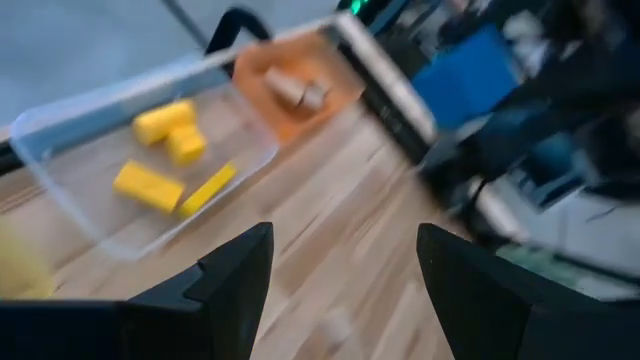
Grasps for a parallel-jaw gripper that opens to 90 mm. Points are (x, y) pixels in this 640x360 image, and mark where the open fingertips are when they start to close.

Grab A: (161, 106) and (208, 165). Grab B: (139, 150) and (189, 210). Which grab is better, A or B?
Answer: A

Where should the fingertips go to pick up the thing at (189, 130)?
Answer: [[128, 121], [208, 154]]

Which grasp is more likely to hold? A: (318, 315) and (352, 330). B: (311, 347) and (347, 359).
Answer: A

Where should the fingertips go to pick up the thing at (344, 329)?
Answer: [[317, 302], [354, 353]]

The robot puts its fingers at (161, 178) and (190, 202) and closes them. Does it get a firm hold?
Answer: No

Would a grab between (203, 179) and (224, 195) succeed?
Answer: Yes

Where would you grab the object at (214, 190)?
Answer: [[194, 182], [220, 206]]

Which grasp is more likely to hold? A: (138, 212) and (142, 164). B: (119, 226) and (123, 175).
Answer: A

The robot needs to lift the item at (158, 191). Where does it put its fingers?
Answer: [[135, 211], [159, 172]]

